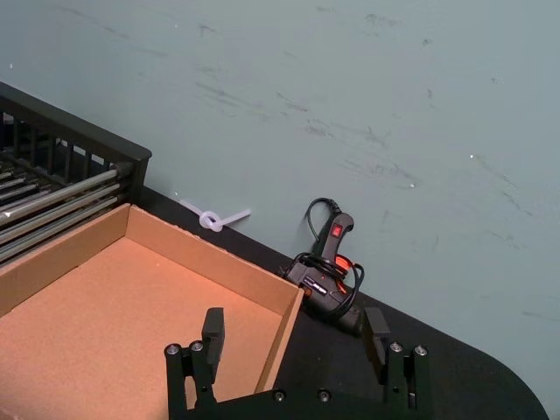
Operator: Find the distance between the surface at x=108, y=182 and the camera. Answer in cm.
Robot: 32
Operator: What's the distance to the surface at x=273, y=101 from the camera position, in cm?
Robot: 38
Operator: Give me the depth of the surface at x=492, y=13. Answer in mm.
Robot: 299
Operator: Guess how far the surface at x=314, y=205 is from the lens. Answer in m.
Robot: 0.41
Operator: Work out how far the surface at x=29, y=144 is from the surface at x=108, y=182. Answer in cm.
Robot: 17
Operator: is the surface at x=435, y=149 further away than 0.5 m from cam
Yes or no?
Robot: No.
